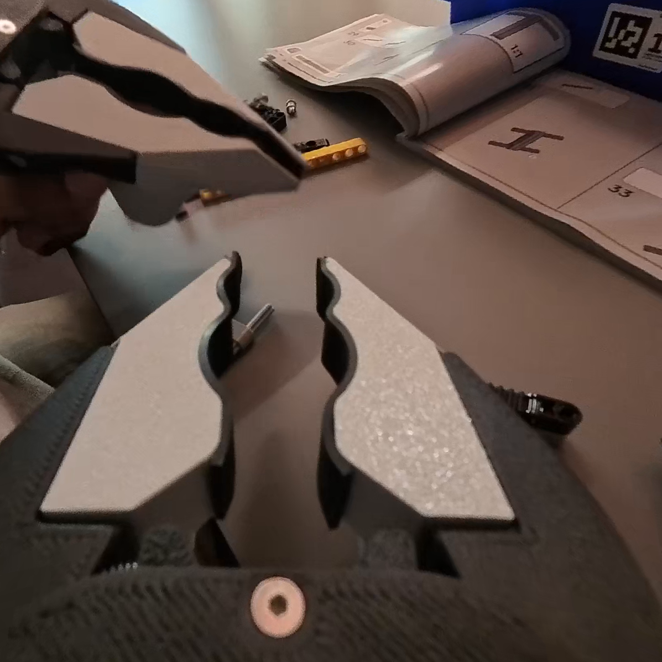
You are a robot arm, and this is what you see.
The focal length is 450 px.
Which one's further back, point (645,341) or point (161,355)?
Answer:
point (645,341)
Which one's further back, point (596,317) or point (186,132)?
Answer:
point (596,317)
Which one's further back, point (402,232) or point (96,89)?
Answer:
point (402,232)
Estimate the camera's range to point (259,368). Give it in m. Just the number.
Answer:
0.182
